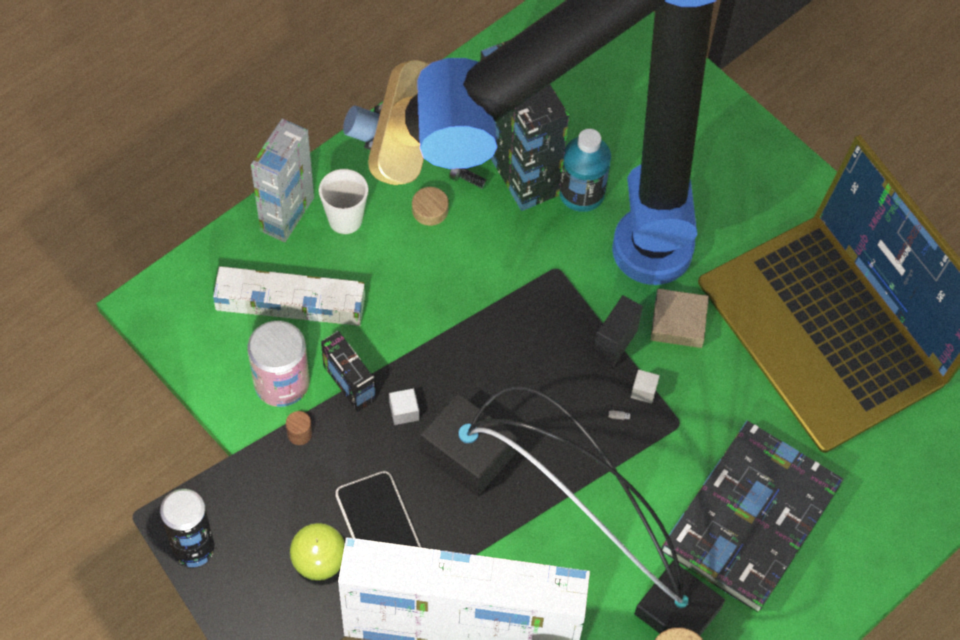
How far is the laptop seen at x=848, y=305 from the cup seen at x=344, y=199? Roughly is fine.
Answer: About 2 ft.
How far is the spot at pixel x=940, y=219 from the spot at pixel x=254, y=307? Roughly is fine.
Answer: About 5 ft.
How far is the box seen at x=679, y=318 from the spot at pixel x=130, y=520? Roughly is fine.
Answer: About 3 ft.
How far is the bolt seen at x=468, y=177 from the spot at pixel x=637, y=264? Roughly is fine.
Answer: About 1 ft.
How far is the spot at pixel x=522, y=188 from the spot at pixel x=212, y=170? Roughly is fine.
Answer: About 3 ft.
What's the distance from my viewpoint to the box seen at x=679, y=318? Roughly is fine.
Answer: The box seen at x=679, y=318 sits about 8 ft away.
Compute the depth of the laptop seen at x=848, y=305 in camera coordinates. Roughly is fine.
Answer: Roughly 8 ft from the viewpoint.
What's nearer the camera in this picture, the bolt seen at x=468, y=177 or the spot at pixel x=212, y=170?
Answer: Should be the bolt seen at x=468, y=177.
